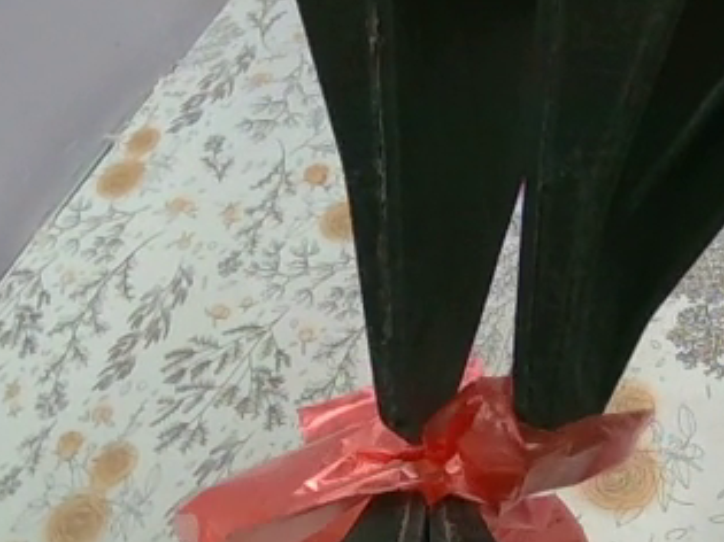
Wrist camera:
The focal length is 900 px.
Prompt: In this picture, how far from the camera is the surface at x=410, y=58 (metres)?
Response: 0.117

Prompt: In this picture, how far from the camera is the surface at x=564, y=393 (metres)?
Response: 0.114

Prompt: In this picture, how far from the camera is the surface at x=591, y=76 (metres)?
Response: 0.099

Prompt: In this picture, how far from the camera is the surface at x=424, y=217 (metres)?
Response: 0.125

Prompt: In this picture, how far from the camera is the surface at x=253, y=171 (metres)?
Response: 0.688

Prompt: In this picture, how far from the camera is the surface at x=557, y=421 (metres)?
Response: 0.117

